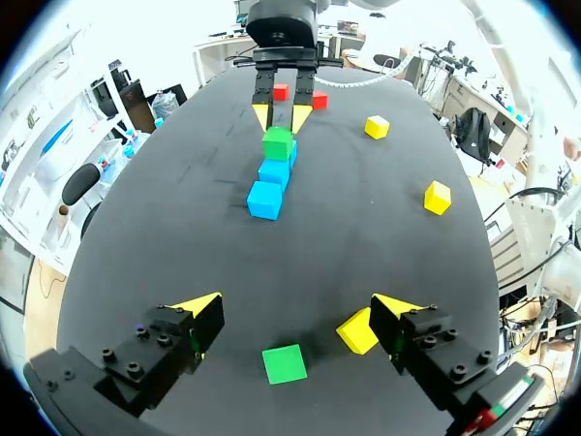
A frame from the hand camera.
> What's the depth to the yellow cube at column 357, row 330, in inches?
5.5 in, roughly.
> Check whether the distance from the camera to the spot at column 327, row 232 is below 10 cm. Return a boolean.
false
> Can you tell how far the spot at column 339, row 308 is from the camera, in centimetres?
17.9 cm from the camera.
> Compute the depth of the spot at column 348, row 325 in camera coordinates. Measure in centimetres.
Somewhere near 14.5 cm.
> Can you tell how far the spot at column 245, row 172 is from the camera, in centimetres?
I'd say 27.8 cm.
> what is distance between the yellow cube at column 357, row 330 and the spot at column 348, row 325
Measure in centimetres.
It's about 1.0 cm.
